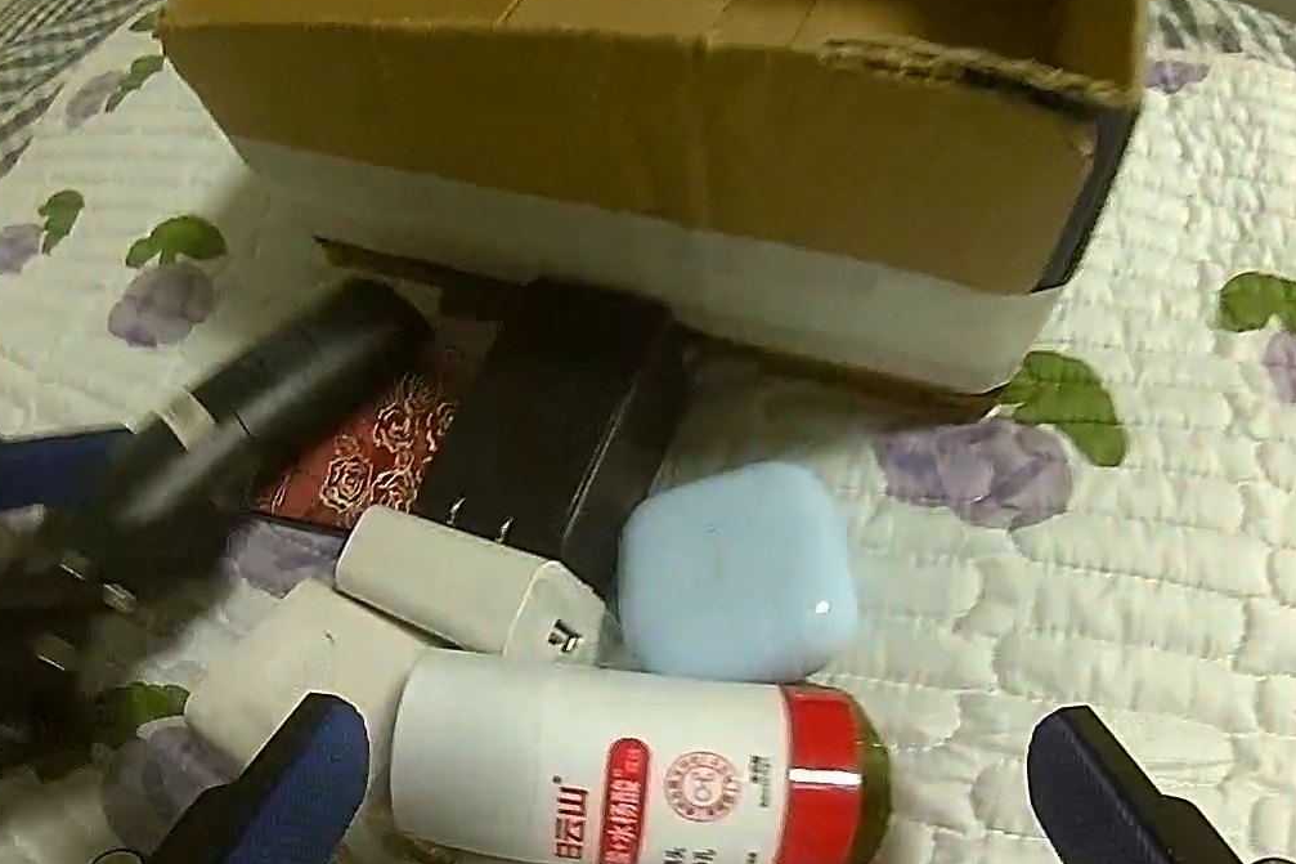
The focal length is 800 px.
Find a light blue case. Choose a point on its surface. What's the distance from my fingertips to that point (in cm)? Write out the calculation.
Where the fingertips would meet: at (708, 692), depth ~ 12.9 cm
Light blue case: at (735, 577), depth ~ 15.8 cm
Forward = object depth - fingertip depth = 15.8 - 12.9 = 2.9 cm
Right of the fingertips ~ 0.6 cm
Down from the fingertips ~ -1.6 cm
Total distance = sqrt(forward**2 + right**2 + down**2) = sqrt(2.9**2 + 0.6**2 + (-1.6)**2) = 3.4 cm
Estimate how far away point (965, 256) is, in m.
0.13
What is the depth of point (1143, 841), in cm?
7.2
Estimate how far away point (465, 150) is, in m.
0.15
